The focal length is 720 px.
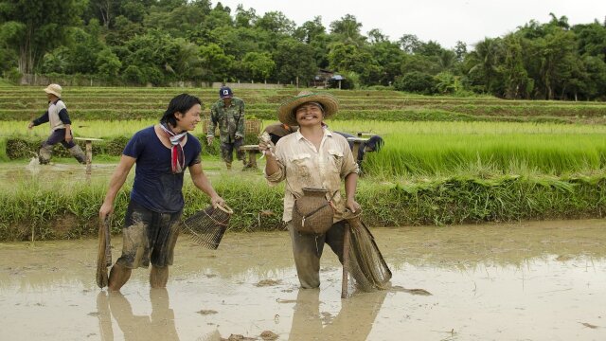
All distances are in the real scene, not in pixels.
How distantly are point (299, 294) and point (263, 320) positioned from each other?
0.65 metres

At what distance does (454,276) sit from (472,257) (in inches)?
28.6

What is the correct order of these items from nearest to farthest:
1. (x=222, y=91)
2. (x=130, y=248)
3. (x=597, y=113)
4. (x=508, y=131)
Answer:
(x=130, y=248)
(x=222, y=91)
(x=508, y=131)
(x=597, y=113)

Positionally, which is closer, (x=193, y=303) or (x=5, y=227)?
(x=193, y=303)

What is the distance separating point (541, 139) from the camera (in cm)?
1048

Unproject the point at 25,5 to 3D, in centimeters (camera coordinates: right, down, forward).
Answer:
(-1643, -977, 4244)

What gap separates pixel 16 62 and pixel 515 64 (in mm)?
34147

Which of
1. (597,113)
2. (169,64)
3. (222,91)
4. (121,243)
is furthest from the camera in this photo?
(169,64)

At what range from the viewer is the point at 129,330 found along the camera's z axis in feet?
13.0

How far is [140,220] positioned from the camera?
448cm

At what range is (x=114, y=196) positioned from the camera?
4449mm

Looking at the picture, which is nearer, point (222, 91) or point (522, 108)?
point (222, 91)

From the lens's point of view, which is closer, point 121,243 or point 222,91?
point 121,243

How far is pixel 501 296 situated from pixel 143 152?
245 centimetres

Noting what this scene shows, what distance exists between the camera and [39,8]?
4234cm

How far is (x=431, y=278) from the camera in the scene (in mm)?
5137

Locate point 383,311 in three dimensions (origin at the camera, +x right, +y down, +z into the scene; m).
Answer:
(0.48, 0.85, 4.34)

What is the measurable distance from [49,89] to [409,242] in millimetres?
5873

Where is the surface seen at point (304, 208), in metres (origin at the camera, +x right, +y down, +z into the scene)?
(0.01, 0.23, 4.37)

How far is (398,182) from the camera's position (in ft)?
24.7

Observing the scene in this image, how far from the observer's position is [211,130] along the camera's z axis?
34.6 ft

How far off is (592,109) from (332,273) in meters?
29.3

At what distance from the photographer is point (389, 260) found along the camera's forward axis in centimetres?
581
